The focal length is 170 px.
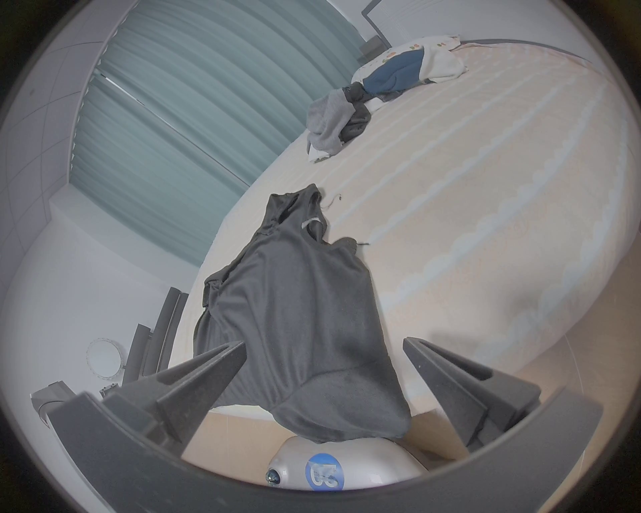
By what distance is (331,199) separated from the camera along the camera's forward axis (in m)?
0.299

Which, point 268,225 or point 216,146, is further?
point 216,146

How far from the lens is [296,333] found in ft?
0.617

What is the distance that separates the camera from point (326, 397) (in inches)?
5.03

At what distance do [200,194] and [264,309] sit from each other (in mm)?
1919

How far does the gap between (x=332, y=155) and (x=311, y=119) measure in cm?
13.5

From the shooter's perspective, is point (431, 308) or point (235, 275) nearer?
point (431, 308)

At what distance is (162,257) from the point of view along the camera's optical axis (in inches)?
75.82

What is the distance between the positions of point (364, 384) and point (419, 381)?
4.1 cm

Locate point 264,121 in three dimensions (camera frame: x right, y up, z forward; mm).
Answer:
(-474, 1154, 1202)

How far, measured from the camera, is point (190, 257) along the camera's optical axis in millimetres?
2186

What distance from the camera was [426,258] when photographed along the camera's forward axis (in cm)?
13.7

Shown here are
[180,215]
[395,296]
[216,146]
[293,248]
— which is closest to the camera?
[395,296]

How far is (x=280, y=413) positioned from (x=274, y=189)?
25.57 inches

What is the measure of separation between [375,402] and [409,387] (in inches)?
1.08

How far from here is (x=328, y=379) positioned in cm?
13.4

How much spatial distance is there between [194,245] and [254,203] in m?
1.906

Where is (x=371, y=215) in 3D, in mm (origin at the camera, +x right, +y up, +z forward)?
(66, 52, 211)

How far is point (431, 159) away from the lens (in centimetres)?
18.4

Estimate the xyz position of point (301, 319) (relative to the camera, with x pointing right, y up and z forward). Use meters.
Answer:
(-0.022, -0.074, 0.196)

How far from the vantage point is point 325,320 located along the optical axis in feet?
0.556

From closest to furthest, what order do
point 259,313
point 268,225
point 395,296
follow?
1. point 395,296
2. point 259,313
3. point 268,225

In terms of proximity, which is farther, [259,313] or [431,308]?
[259,313]
